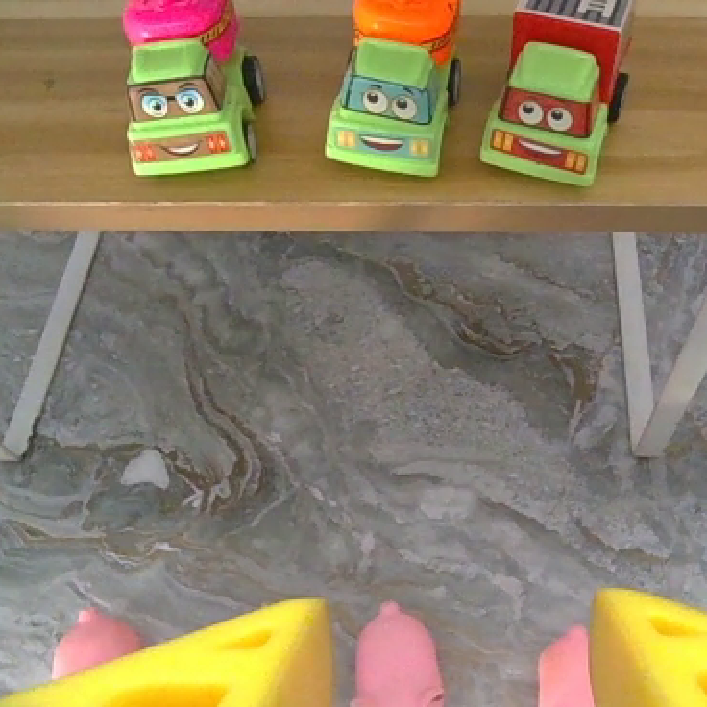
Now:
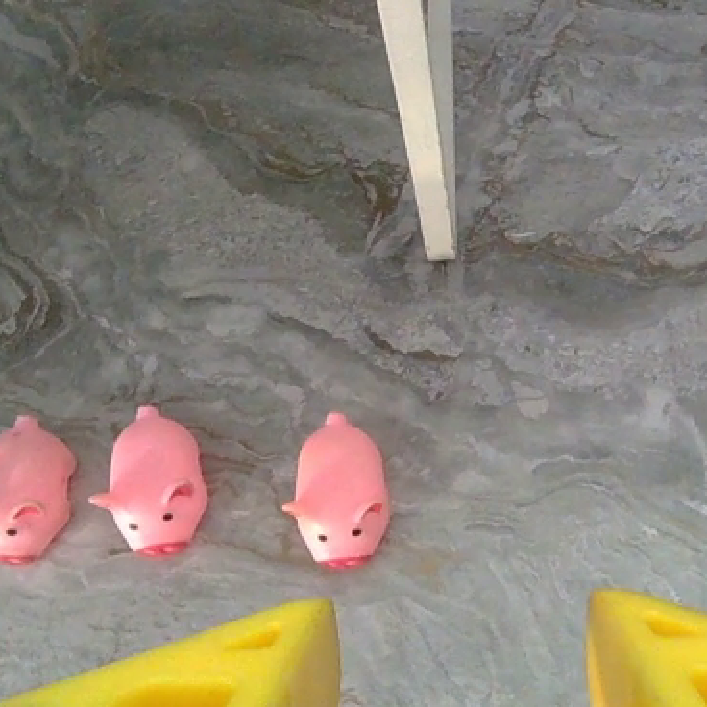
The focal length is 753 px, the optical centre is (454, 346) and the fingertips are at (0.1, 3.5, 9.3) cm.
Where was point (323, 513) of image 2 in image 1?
out of view
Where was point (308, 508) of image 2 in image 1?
out of view
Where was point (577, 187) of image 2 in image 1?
out of view
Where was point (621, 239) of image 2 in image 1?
out of view
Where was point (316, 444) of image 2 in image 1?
[559, 657]
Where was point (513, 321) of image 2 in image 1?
out of view
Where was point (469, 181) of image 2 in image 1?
[662, 373]
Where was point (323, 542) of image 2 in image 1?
out of view
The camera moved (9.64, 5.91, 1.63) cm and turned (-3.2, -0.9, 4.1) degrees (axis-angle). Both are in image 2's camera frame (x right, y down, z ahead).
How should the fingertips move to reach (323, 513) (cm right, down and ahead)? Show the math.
Match in image 1: out of view, so can't triangulate
Depth ≈ 24.0 cm
Right of the camera = (x - centre x) × depth / focal length = (323 - 454) × 24.0 / 753 = -4.2 cm
Down from the camera = (y - centre y) × depth / focal length = (513 - 346) × 24.0 / 753 = 5.3 cm
From the fingertips = (right, down, depth) - fingertips = (-4.2, 5.3, 24.0) - (0.1, 3.5, 9.3) = (-4.3, 1.8, 14.7) cm
Between the fingers? no
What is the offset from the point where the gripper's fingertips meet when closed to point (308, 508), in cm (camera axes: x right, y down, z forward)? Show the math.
Match in image 1: out of view, so can't triangulate
Depth ≈ 24.2 cm
Right of the camera = (x - centre x) × depth / focal length = (308 - 454) × 24.2 / 753 = -4.7 cm
Down from the camera = (y - centre y) × depth / focal length = (508 - 346) × 24.2 / 753 = 5.2 cm
From the fingertips = (right, down, depth) - fingertips = (-4.7, 5.2, 24.2) - (0.1, 3.5, 9.3) = (-4.8, 1.7, 14.9) cm
Between the fingers? no
